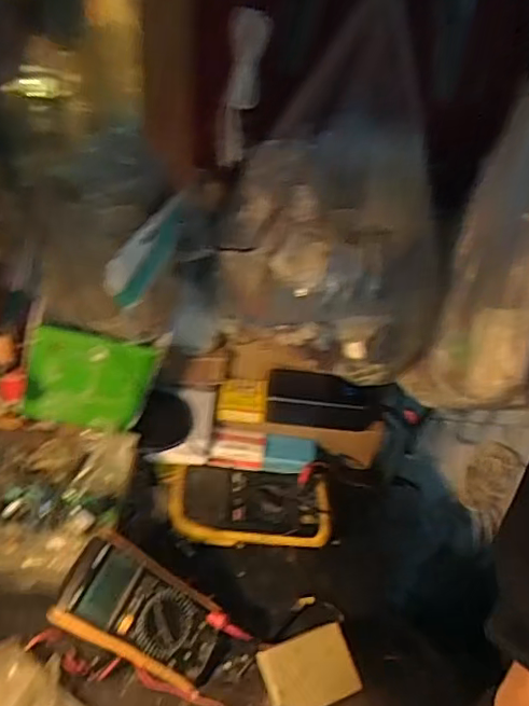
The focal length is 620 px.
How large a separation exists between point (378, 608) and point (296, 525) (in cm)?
12.7

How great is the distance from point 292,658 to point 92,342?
1.184ft

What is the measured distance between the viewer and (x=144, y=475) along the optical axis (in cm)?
74.2

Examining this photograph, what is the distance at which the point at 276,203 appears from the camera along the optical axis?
22.50 inches

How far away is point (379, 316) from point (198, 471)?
30.3 centimetres

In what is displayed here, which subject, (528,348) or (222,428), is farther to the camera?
(222,428)

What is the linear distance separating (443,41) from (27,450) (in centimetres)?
58.4

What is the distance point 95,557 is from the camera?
561mm

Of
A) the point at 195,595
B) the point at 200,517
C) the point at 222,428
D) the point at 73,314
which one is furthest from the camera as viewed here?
the point at 222,428

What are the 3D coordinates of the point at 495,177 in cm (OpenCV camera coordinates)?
(21.3, -16.2, 58.3)

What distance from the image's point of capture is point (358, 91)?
587mm

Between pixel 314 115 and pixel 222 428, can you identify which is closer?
pixel 314 115

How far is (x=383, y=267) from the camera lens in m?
0.569

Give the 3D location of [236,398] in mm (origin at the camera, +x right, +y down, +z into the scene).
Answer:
(-35, 57, 774)

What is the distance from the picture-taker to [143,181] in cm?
66.7

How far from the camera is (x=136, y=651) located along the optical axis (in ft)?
1.840

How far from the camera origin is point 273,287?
591mm

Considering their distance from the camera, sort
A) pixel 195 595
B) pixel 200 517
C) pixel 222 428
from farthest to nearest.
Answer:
pixel 222 428
pixel 200 517
pixel 195 595

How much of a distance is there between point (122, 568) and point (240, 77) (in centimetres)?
46.2

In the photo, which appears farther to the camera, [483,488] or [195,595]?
[483,488]

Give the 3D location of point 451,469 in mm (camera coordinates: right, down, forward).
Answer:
(309, 192, 1018)

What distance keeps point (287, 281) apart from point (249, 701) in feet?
1.351

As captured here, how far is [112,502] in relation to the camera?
25.07 inches
